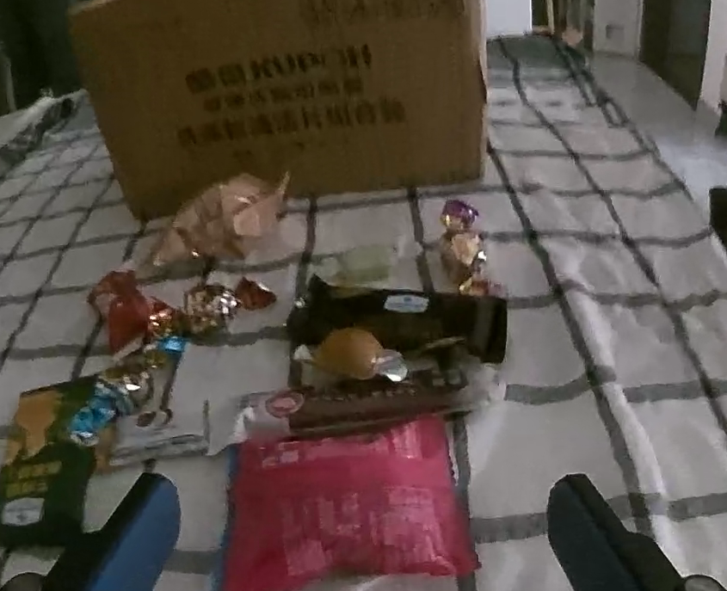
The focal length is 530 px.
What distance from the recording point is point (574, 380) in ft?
0.62

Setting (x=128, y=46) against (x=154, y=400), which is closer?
(x=154, y=400)

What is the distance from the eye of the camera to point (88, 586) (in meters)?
0.07

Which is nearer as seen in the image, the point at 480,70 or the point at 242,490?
the point at 242,490

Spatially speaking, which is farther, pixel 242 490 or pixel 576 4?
pixel 576 4

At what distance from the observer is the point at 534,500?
0.16 metres

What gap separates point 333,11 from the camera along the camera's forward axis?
0.24m

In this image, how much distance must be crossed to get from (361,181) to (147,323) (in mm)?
152

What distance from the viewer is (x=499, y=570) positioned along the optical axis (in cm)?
14.0

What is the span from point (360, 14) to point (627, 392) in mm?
215

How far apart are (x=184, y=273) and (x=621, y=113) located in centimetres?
34.9

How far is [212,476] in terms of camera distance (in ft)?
0.58

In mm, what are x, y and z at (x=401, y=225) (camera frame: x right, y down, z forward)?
(21, -38, 287)

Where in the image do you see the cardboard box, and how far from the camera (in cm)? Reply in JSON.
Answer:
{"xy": [286, 70], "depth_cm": 26.4}

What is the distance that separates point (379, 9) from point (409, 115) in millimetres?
63

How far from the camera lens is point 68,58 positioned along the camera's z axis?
1.52 m

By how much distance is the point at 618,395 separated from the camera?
0.17 m

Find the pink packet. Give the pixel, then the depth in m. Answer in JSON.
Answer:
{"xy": [347, 514], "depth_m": 0.143}

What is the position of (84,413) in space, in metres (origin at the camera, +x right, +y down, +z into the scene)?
(-0.112, 0.046, 0.189)
